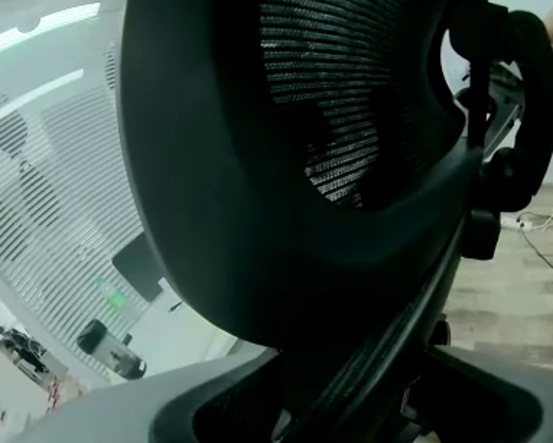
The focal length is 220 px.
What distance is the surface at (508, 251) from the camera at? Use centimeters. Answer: 84.3
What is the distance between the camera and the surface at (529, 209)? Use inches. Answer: 36.9
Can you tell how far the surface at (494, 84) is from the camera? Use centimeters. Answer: 16.2
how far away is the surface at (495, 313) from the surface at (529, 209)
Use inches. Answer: 41.7
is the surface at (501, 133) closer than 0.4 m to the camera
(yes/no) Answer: Yes
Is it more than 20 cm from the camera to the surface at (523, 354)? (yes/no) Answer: Yes
